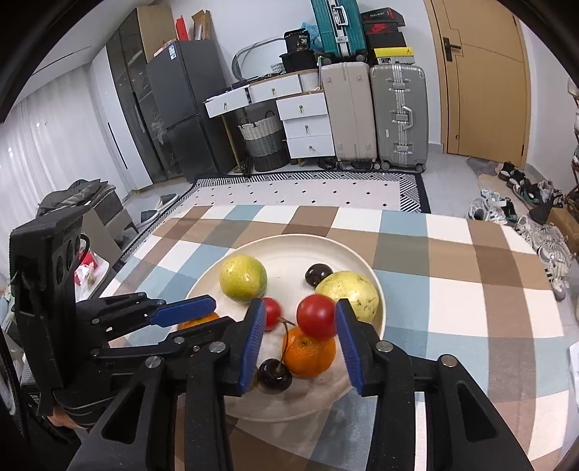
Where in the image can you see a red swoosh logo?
(379,28)

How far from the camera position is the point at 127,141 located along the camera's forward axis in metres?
1.965

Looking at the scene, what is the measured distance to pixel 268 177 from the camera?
1620 millimetres

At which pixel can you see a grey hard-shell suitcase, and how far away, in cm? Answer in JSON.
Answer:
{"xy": [398, 116], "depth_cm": 106.9}

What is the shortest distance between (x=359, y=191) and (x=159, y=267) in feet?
3.672

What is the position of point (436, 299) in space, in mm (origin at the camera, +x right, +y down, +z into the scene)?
(132, 47, 184)

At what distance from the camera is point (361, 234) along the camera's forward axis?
0.275 meters

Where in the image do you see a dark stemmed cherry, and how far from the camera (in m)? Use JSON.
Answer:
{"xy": [275, 375], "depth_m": 0.141}

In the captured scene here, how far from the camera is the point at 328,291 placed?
16.3cm

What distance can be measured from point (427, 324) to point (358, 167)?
1447 millimetres

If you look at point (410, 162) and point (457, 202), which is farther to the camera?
point (410, 162)

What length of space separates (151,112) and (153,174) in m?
0.871

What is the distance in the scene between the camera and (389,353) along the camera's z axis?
0.073 meters

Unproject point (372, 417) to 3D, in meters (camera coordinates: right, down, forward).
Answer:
(0.054, 0.123, 0.123)

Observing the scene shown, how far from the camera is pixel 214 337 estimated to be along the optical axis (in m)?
0.143

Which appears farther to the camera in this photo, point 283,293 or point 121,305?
point 283,293

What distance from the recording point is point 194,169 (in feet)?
6.307

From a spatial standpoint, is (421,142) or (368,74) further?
(421,142)

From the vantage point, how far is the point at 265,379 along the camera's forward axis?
14.2cm

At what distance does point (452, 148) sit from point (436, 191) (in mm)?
813

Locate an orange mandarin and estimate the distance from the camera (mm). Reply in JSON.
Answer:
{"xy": [308, 353], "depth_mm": 143}
